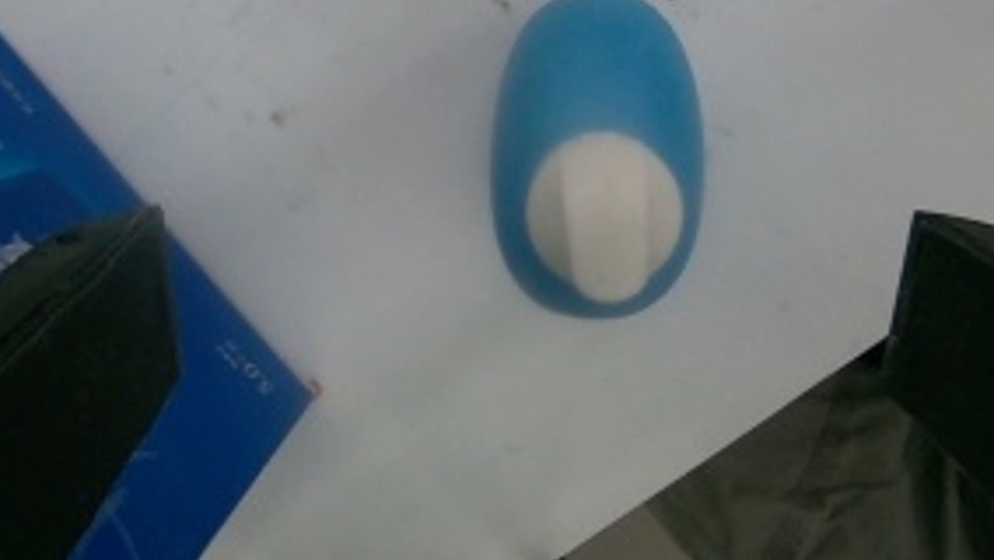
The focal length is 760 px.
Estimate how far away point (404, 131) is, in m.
0.353
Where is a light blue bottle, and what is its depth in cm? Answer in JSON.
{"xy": [596, 131], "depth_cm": 16.3}
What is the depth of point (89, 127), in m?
0.371
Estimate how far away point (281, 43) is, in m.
0.353
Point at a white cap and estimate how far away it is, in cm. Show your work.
Location: (603, 208)
Edge pixels: (544, 161), (664, 263)
Apparent span = √((664 - 544)² + (263 - 161)²) = 157 px
True span ≈ 3.3 cm
Distance = focal length · true span / apparent span = 760 · 3.3 / 157 = 16.0 cm
